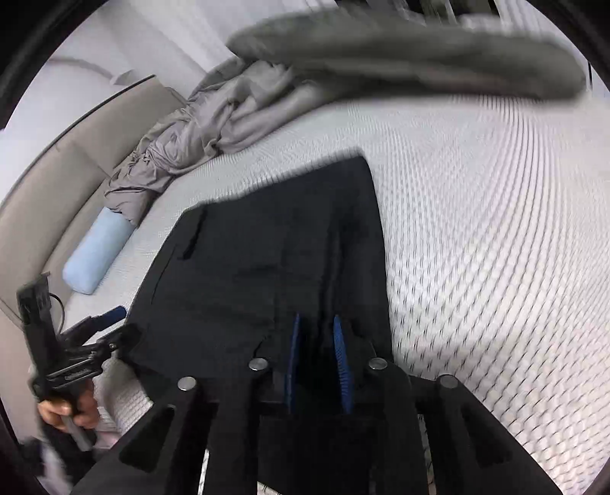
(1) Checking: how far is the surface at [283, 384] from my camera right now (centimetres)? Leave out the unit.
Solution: 6.9
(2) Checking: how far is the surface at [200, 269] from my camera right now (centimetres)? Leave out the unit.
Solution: 22.9
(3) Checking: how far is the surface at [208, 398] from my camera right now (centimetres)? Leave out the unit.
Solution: 6.2
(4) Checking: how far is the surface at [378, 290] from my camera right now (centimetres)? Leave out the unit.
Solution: 15.7
